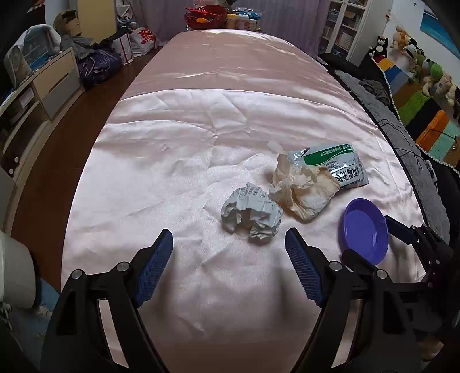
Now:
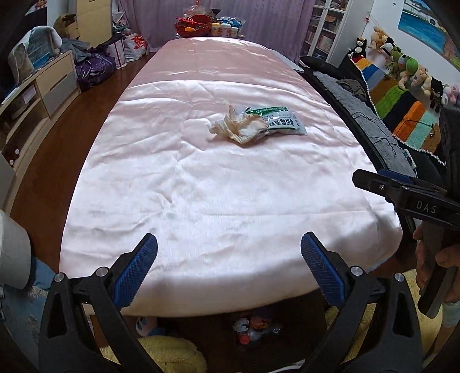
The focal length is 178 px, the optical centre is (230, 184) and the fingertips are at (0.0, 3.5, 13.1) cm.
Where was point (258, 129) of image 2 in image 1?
[328, 197]
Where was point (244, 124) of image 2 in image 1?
[308, 188]
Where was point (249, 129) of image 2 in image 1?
[316, 196]
